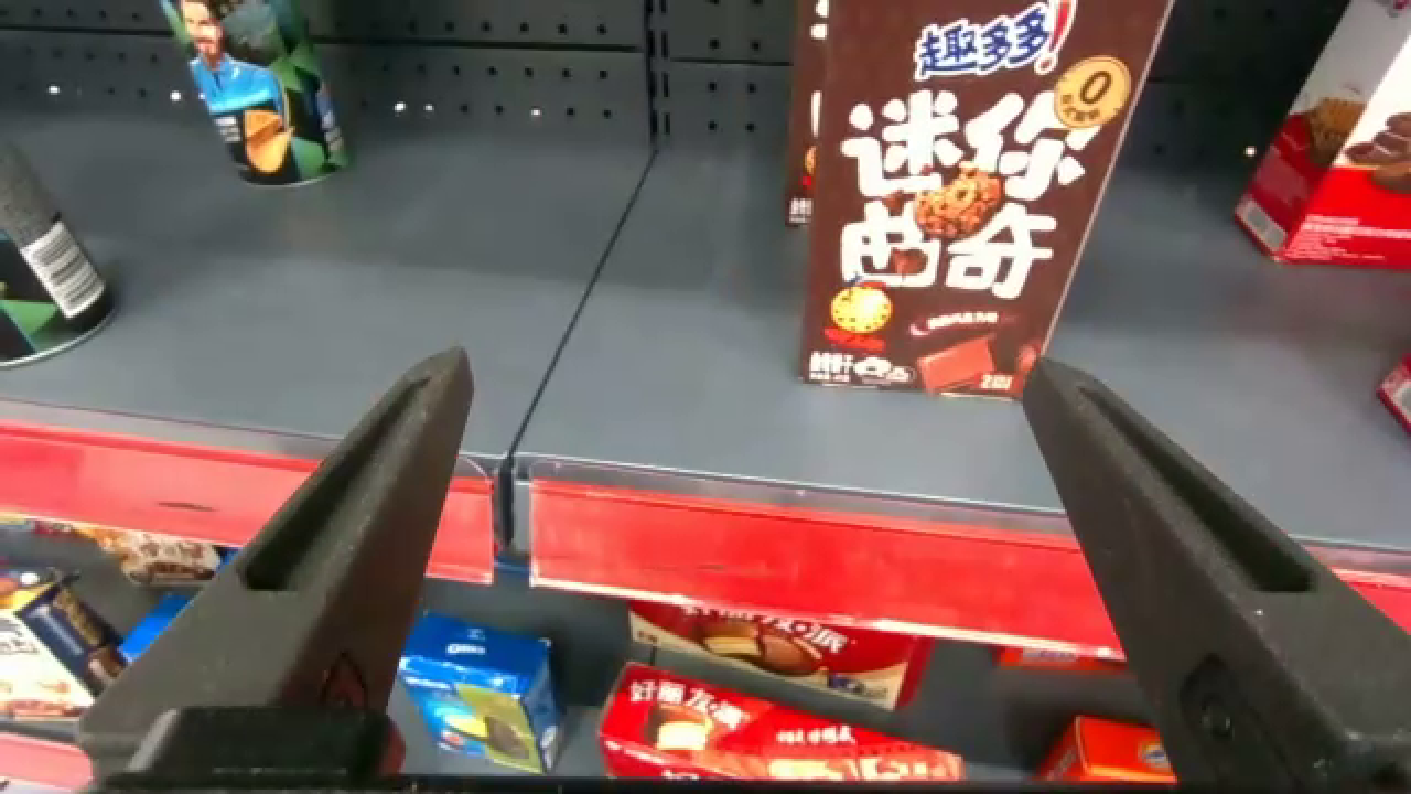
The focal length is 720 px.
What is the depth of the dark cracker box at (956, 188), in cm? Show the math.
Real span ≈ 8.7 cm
Edge pixels: (820, 177), (1097, 200)
Apparent span = √((1097 - 820)² + (200 - 177)²) = 278 px
Distance = focal length × real span / apparent span = 720 × 8.7 / 278 = 22.5 cm
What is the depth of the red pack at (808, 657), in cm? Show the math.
Real span ≈ 24.2 cm
Edge pixels: (634, 631), (919, 675)
Apparent span = √((919 - 634)² + (675 - 631)²) = 288 px
Distance = focal length × real span / apparent span = 720 × 24.2 / 288 = 60.5 cm
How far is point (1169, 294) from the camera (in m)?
0.341
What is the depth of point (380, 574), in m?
0.086
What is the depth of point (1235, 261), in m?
0.362
